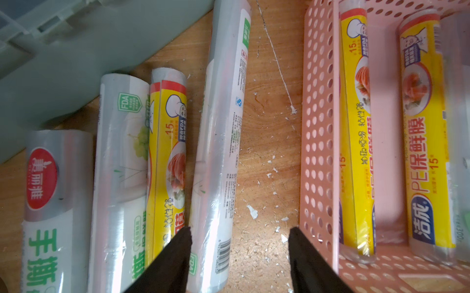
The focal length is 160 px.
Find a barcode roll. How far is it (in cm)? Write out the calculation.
Location: (218, 141)
Opposite edges: (198, 144), (239, 148)
Size in the image = sqrt((239 - 198)^2 + (148 - 144)^2) = 41 px
Physical size: about 4.5 cm
Distance from the camera = focal length * physical size / size in the image = 160 * 4.5 / 41 = 17.6 cm
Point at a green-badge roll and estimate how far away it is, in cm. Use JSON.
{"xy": [119, 164], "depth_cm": 16.1}
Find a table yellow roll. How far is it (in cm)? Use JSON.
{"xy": [167, 157], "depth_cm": 17.4}
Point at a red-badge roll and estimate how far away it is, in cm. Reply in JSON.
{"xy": [55, 203], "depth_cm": 15.3}
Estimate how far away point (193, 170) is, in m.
0.21
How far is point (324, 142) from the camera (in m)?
0.17
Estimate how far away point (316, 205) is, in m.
0.18
